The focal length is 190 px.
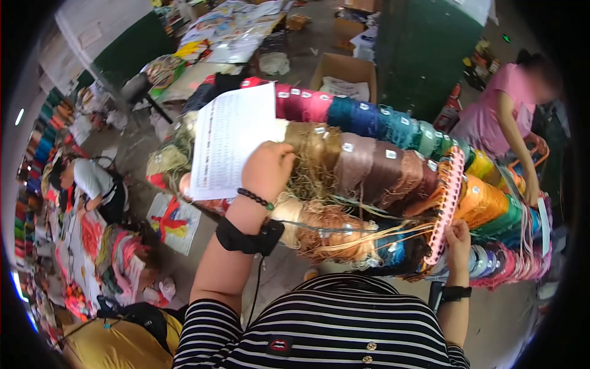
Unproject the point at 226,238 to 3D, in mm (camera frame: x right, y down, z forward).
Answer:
(-93, 78, 266)

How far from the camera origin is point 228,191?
0.406 meters

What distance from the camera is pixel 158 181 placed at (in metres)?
0.427

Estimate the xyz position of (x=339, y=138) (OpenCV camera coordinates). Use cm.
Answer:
(11.4, -10.8, 40.5)

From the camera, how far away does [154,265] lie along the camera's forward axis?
132.4 cm

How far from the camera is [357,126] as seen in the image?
1.770 feet

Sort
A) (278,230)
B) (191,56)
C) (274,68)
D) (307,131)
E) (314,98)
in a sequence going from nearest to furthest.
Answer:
(278,230), (307,131), (314,98), (191,56), (274,68)

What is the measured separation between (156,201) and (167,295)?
935 mm

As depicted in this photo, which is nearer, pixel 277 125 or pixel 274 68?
pixel 277 125

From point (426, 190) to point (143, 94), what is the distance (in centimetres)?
145.4

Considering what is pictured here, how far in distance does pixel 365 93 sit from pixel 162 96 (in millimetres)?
1788

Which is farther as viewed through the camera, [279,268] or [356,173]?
[279,268]

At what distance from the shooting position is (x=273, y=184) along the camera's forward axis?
12.00 inches

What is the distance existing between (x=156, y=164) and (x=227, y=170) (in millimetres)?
228

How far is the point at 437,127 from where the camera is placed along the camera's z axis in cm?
91.1

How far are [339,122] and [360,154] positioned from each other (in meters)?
0.205

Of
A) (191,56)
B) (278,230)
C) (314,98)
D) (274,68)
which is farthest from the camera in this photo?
(274,68)

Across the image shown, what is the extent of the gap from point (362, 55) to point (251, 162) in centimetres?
194.4

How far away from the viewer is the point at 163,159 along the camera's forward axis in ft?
1.419

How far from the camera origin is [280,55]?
2214mm

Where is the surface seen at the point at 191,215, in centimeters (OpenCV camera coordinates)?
(-88.3, 26.3, 155.0)

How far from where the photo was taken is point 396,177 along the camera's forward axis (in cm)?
38.2

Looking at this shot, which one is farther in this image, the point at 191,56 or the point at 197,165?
the point at 191,56
